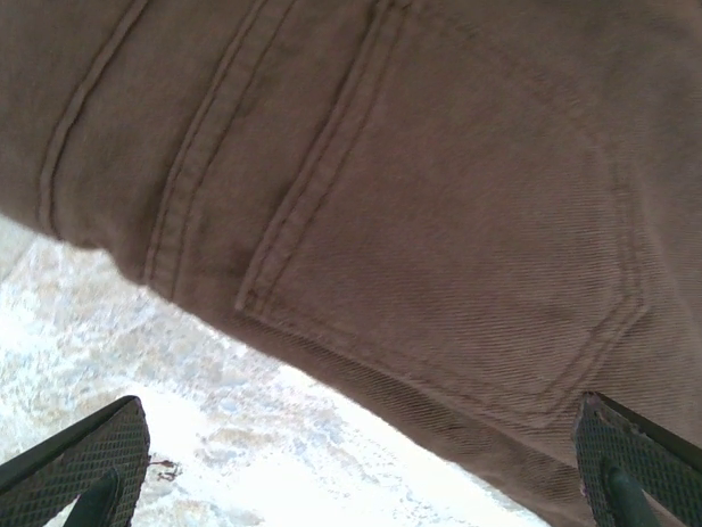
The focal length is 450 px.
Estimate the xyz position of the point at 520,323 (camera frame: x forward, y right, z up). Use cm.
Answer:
(15.3, 5.9, -2.1)

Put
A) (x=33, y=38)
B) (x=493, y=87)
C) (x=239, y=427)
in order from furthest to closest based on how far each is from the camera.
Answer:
(x=239, y=427)
(x=493, y=87)
(x=33, y=38)

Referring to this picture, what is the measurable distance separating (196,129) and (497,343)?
0.119 meters

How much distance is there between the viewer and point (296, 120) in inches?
5.47

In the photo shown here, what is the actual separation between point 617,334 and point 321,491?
0.455 ft

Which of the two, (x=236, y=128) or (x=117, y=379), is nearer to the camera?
(x=236, y=128)

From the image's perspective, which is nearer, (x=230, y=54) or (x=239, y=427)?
(x=230, y=54)

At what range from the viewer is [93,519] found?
80mm

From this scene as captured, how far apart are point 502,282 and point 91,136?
0.451ft

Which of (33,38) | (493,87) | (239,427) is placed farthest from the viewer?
(239,427)

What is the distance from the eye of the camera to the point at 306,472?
19.5cm

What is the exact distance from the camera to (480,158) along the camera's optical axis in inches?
6.12

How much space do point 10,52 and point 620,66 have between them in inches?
8.27

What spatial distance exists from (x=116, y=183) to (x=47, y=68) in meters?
0.039

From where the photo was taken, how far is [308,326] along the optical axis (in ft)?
0.472

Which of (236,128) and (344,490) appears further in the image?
(344,490)

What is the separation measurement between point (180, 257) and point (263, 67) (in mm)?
64

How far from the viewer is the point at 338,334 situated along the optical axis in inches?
5.70

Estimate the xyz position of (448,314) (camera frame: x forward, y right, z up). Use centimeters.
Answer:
(14.9, 3.3, -1.7)

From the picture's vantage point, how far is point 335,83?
14.2 centimetres

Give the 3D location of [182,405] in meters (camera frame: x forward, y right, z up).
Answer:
(0.185, -0.070, -0.059)

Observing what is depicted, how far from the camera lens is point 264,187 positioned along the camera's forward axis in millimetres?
137

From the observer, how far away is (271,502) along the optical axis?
196 millimetres
